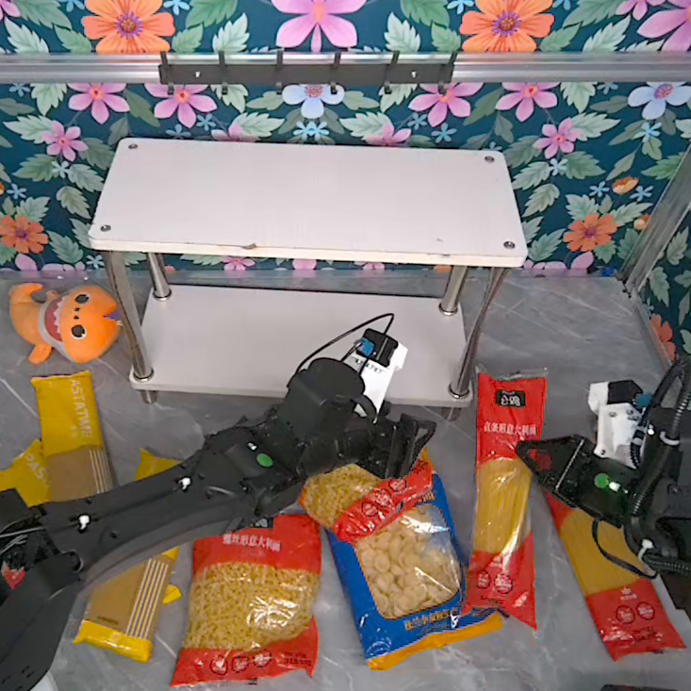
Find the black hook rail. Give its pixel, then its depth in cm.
(217, 74), 93.7 cm
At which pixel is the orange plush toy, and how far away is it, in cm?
(82, 322), 105.8 cm
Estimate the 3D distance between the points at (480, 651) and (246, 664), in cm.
28.6
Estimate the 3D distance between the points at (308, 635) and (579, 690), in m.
0.322
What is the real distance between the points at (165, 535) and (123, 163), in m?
0.539
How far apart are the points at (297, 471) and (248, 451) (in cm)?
5.1
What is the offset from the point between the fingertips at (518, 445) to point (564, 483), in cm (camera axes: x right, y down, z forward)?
0.8, 2.2, -10.6
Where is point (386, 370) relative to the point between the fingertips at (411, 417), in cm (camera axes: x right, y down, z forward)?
-4.4, -5.8, -8.6
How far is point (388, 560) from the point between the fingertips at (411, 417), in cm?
19.5
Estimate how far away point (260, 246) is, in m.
0.781
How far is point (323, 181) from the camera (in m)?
0.862
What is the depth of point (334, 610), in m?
0.867
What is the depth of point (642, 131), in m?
1.045
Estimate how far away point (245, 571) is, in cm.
86.0
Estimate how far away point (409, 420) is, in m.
0.721
